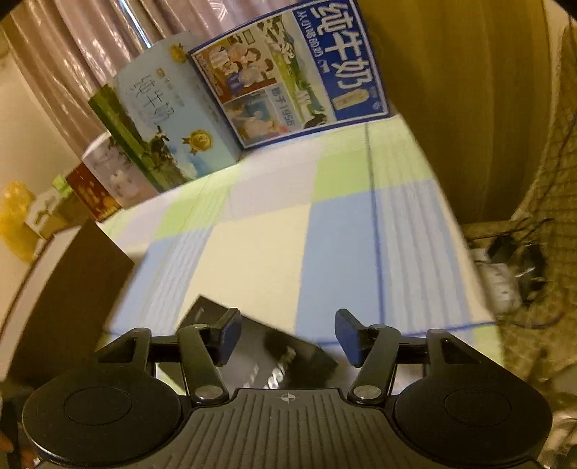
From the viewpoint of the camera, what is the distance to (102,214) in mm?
584

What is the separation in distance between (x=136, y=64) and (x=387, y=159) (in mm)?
415

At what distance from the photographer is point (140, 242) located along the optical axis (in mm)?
439

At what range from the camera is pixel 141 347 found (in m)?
0.07

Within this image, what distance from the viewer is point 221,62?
0.35 m

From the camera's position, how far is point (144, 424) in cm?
4.1

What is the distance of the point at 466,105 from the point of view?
42.2 centimetres

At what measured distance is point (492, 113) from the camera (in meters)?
0.42

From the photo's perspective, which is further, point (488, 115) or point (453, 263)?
point (488, 115)

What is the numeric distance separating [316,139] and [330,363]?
35.9 centimetres

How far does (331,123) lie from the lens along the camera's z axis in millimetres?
417

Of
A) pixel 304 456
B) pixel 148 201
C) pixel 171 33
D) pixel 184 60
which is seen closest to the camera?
pixel 304 456

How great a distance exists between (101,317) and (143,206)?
28.9 centimetres

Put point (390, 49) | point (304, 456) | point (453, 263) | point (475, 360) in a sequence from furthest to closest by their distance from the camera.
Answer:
1. point (390, 49)
2. point (453, 263)
3. point (475, 360)
4. point (304, 456)

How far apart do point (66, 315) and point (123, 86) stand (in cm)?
37.6

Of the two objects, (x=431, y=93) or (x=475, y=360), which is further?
(x=431, y=93)

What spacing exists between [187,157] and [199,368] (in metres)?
0.47

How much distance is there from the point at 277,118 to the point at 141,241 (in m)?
0.33

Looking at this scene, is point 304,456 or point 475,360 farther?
point 475,360

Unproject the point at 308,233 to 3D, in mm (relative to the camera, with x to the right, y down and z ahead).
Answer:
(21, -17, 292)

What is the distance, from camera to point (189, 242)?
37.4 cm

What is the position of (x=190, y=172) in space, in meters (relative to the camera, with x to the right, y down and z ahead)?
(-0.192, -0.150, 0.488)

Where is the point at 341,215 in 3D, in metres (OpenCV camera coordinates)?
(0.058, -0.037, 0.290)
